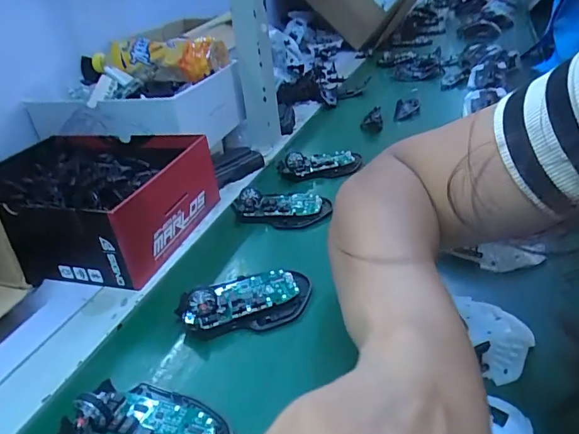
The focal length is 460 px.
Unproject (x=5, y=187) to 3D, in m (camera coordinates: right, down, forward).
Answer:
(-0.314, -0.033, 0.506)

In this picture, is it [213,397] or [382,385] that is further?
[213,397]

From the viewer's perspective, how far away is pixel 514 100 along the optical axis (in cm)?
28.4

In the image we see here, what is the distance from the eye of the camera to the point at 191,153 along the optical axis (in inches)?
20.17

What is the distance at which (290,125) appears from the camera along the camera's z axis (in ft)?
2.510

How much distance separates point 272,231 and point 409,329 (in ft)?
1.071

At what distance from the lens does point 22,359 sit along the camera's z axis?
1.279 ft

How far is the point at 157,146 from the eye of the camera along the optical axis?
0.571m

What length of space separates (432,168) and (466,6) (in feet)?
4.352

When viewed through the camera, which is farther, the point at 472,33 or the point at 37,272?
the point at 472,33

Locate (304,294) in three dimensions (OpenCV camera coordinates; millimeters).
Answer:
(13, 68, 406)

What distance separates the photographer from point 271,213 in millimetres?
529

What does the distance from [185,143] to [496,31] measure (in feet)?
3.182

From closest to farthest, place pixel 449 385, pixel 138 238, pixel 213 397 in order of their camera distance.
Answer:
1. pixel 449 385
2. pixel 213 397
3. pixel 138 238

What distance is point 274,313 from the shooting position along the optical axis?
388mm

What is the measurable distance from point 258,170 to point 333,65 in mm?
520

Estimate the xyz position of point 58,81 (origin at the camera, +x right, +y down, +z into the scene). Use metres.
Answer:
(-0.333, -0.196, 0.659)

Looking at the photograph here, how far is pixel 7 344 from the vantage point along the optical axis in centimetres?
40.3

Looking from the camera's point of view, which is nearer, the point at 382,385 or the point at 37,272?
the point at 382,385

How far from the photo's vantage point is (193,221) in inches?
20.77

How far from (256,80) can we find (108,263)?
0.348 m

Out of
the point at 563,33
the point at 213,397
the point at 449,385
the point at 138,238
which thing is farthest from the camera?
the point at 563,33

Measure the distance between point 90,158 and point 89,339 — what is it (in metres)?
0.278
